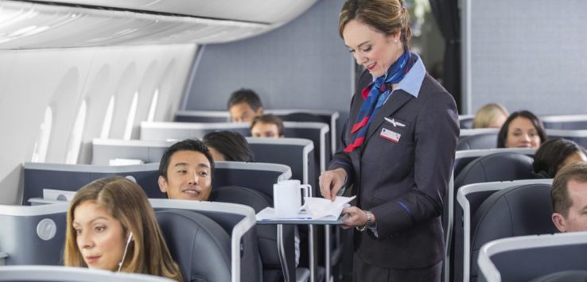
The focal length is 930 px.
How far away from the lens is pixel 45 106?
588cm

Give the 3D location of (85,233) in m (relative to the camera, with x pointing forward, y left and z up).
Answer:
(3.10, 0.69, -0.31)

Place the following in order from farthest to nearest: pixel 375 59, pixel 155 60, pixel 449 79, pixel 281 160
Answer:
pixel 449 79, pixel 155 60, pixel 281 160, pixel 375 59

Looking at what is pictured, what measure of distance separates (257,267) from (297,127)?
4.12 meters

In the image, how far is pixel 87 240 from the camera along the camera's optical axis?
307 cm

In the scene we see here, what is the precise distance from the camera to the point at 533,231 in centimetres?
379

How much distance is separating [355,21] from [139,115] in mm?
5135

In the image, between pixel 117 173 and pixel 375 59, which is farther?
pixel 117 173

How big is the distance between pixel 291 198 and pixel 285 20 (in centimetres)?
562

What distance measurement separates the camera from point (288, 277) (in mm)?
4246

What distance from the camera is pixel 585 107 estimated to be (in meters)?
9.38

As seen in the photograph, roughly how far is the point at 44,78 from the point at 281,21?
3409 millimetres

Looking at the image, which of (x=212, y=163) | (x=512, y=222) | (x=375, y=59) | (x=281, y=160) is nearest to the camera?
(x=375, y=59)

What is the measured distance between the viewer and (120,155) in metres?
6.09

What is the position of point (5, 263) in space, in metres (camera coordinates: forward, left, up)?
(3.57, 1.11, -0.47)

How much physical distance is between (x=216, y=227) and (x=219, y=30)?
3.94 meters

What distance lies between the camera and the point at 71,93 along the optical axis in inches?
247

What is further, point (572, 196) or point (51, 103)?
point (51, 103)

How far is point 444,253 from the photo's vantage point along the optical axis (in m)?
3.47

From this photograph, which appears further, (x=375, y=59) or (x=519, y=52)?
(x=519, y=52)

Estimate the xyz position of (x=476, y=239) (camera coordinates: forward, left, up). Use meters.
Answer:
(3.83, -0.76, -0.41)

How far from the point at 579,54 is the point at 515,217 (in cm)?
598

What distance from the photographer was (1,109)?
5297 mm
